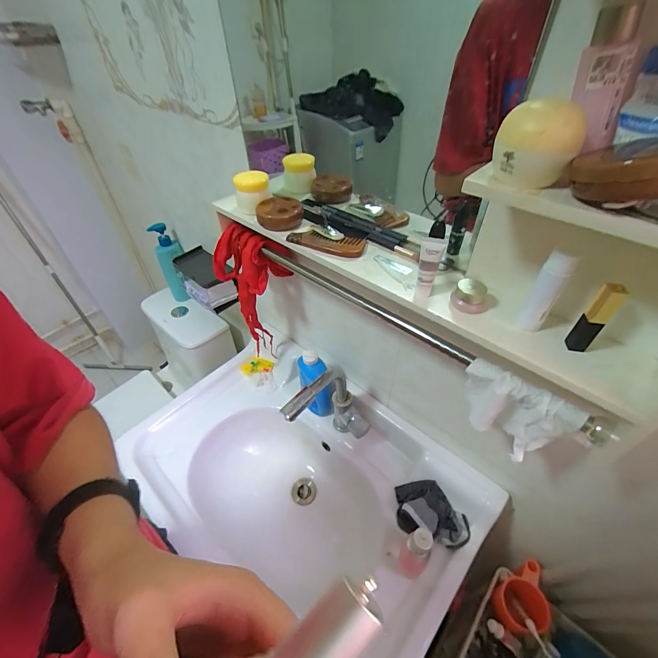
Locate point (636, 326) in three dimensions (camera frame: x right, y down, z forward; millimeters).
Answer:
(312, -2, 337)

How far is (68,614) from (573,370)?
465 millimetres

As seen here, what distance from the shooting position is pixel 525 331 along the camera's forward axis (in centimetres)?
36.3

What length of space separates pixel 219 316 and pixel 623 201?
1.104 m

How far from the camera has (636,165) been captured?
0.679ft

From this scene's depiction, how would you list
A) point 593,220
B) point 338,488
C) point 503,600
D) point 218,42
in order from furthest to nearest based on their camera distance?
point 338,488, point 503,600, point 218,42, point 593,220

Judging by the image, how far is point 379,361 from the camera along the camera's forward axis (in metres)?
0.703

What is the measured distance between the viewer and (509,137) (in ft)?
0.859

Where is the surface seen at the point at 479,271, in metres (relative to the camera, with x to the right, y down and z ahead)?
(0.193, -0.074, 0.425)

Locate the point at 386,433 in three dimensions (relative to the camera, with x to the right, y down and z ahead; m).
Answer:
(0.134, 0.244, 0.771)

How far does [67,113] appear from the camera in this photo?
46.97 inches

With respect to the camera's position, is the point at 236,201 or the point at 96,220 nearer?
the point at 236,201

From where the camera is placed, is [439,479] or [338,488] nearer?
[439,479]

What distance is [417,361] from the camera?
0.609 m

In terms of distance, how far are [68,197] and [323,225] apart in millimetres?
1603

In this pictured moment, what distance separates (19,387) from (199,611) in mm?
236

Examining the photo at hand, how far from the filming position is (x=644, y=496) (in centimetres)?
43.3

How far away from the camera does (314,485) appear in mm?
846

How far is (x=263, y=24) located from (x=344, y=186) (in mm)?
2203

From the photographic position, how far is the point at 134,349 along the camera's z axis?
6.865 ft

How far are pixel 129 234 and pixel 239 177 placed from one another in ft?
4.254

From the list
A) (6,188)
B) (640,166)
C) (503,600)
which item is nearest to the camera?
(640,166)

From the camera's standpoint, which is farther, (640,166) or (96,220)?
(96,220)
